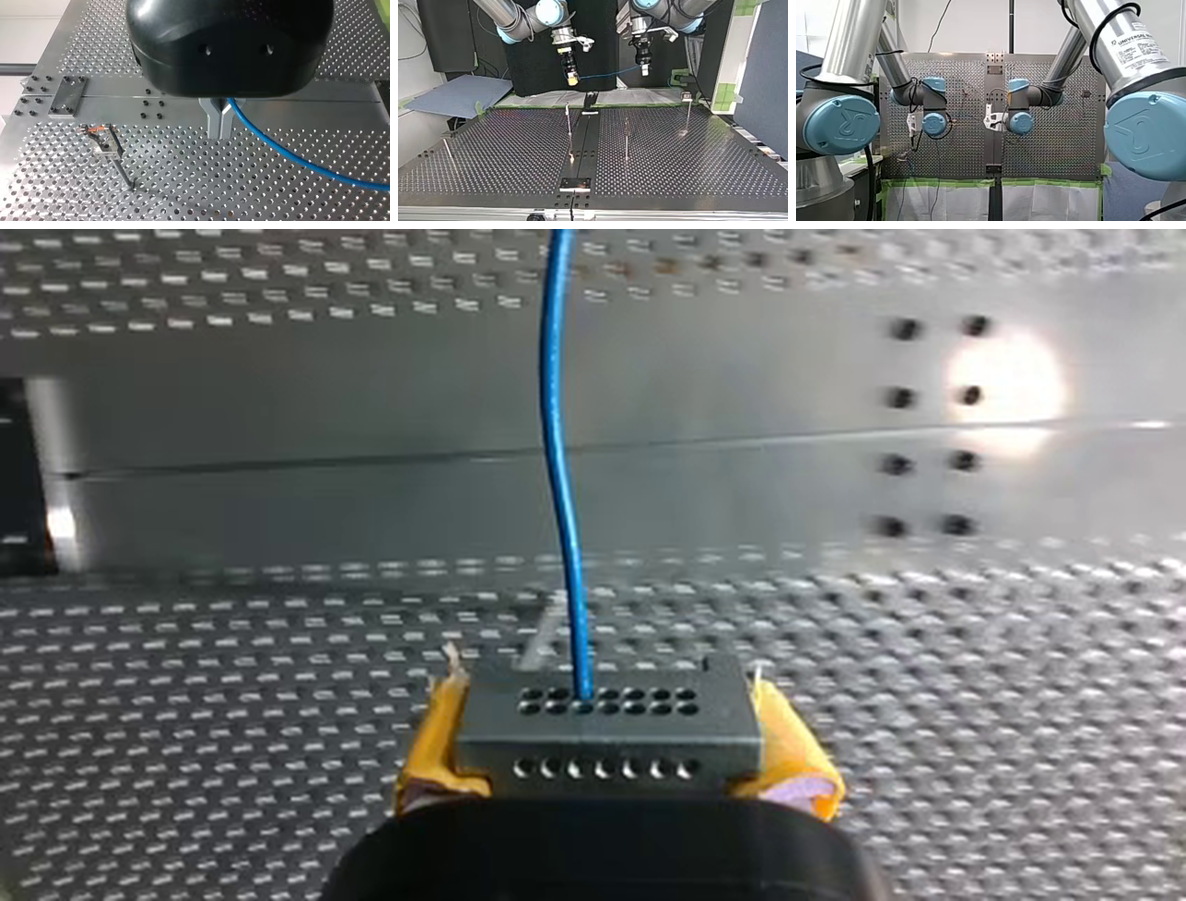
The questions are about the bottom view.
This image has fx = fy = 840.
Prompt: So how far away from us is the surface at <880, 765> in this picture? Report lengths in meters.
Response: 0.436

Prompt: Is the surface at <49, 866> farther from the camera than the surface at <728, 299>? Write 1 for yes and 0 for no.
Response: 1

Prompt: Estimate the distance from the camera to the surface at <896, 797>. Report lengths in meters.
Response: 0.439

Prompt: how far between the surface at <896, 797> and the surface at <49, 866>
Report lengths in meters.
Response: 0.476

Prompt: Which of the two, the surface at <583, 401> or the surface at <190, 797>, is further from the camera?
Response: surface at <190, 797>

